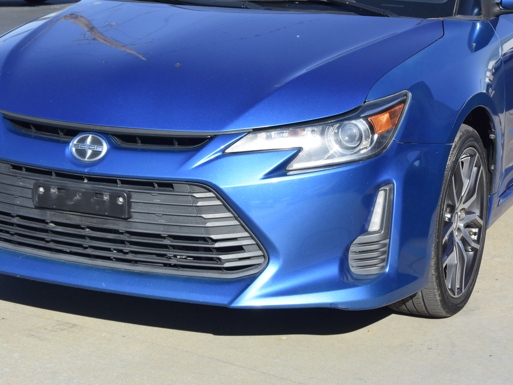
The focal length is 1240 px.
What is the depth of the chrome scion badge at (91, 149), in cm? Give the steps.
Endpoints: (69, 147), (107, 147)
Real size ~ 10.9 cm
Apparent size = 107 - 69 = 38 px
Distance from the camera = focal length * real size / apparent size = 1240 * 10.9 / 38 = 355.7 cm
